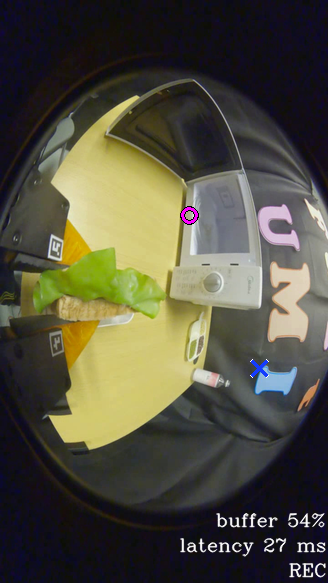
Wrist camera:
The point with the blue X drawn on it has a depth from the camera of 18 inches.
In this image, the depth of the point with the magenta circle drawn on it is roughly 16 inches.
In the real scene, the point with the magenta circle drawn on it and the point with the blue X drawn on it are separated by 29 inches, point to point.
